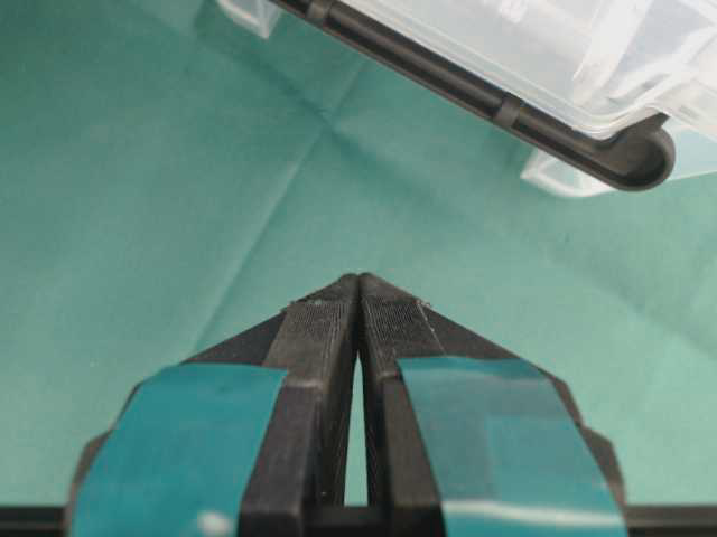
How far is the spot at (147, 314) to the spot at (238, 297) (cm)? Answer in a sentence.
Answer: A straight line from the spot at (147, 314) to the spot at (238, 297) would be 3.7 centimeters long.
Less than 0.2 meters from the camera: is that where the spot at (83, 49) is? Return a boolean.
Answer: False
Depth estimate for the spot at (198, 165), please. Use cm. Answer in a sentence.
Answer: The range from the camera to the spot at (198, 165) is 28.7 centimeters.
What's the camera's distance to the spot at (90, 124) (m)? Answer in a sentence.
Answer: The spot at (90, 124) is at a depth of 0.286 meters.
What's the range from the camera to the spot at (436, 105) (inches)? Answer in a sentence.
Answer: The depth of the spot at (436, 105) is 11.4 inches.
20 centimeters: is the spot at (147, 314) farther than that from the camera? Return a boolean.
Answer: True
